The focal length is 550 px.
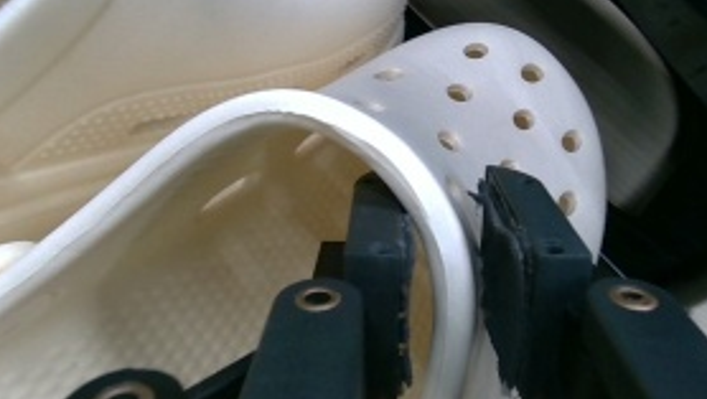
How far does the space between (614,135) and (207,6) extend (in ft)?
0.72

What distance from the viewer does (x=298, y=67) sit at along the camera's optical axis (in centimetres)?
16.2

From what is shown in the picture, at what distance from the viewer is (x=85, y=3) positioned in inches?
4.13

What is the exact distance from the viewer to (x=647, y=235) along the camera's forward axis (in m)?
0.22

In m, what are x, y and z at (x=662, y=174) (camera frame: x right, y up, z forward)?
(0.155, 0.013, 0.265)

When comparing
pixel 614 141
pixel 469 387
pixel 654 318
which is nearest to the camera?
pixel 654 318

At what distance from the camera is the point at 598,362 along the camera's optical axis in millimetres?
62

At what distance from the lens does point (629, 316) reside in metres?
0.06

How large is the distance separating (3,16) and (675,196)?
0.837ft

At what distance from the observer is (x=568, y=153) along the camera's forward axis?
0.515ft

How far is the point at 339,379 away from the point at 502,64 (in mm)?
130

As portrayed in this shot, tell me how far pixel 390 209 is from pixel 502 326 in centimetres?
2.4

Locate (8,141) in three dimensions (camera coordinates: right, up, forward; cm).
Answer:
(-6.9, 1.2, 11.5)

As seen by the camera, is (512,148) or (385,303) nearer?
(385,303)

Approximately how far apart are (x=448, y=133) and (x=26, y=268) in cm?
8.8

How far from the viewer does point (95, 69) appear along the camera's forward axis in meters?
0.12

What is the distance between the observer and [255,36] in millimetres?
146

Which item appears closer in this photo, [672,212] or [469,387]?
[469,387]

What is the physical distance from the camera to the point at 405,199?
8.7cm

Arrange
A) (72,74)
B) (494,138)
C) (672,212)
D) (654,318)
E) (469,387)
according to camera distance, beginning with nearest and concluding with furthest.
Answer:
1. (654,318)
2. (469,387)
3. (72,74)
4. (494,138)
5. (672,212)

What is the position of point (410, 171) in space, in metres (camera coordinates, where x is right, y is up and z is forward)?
(0.009, 0.004, 0.086)

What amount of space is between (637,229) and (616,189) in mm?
35

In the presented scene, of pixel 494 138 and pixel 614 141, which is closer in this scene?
pixel 494 138
